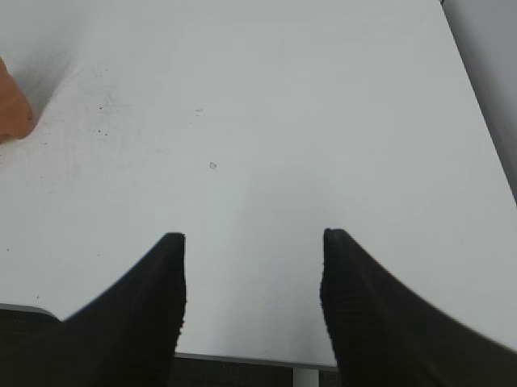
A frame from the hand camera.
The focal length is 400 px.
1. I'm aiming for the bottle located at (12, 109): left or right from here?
left
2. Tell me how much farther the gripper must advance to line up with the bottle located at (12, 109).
12.0 in
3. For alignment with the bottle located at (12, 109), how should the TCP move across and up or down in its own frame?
left 9.5 in / down 1.2 in
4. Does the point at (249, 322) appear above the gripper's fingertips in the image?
no
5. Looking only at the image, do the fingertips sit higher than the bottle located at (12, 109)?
no
